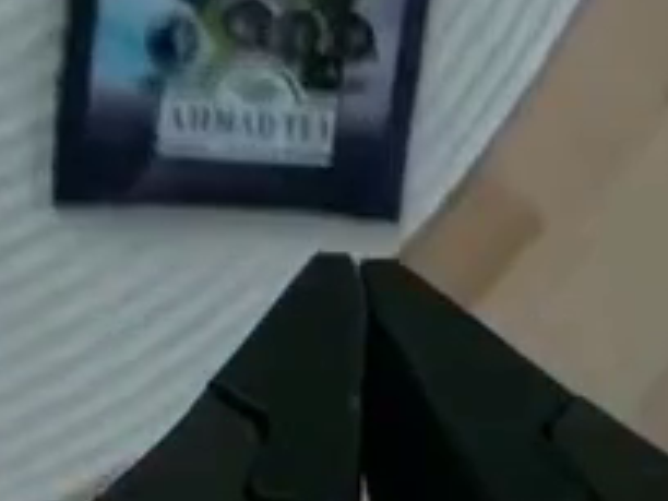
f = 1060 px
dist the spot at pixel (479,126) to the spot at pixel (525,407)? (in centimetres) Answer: Roughly 13.9 centimetres
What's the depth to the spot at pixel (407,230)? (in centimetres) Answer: Roughly 20.6 centimetres
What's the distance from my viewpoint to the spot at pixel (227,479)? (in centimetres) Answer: Roughly 6.3 centimetres
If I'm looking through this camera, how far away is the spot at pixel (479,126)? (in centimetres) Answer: Roughly 20.8 centimetres
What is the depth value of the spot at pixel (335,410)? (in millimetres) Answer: Roughly 72 millimetres
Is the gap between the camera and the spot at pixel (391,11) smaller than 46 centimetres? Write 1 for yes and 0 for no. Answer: 1
